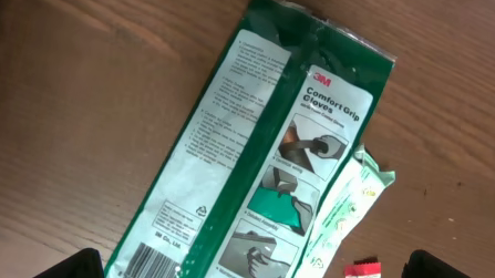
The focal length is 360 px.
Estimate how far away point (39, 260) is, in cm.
27.9
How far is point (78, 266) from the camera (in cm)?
8.8
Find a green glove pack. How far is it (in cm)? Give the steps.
Pixel: (207, 257)
Edge pixels: (173, 147), (314, 220)
Span in pixels = √((314 − 173)² + (220 − 147)²) = 159 px
Physical span ≈ 12.7 cm
Depth = focal length × physical span / span in pixels = 360 × 12.7 / 159 = 28.8 cm
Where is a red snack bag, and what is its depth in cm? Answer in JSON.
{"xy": [362, 275], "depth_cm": 31.8}
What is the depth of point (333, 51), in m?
0.31
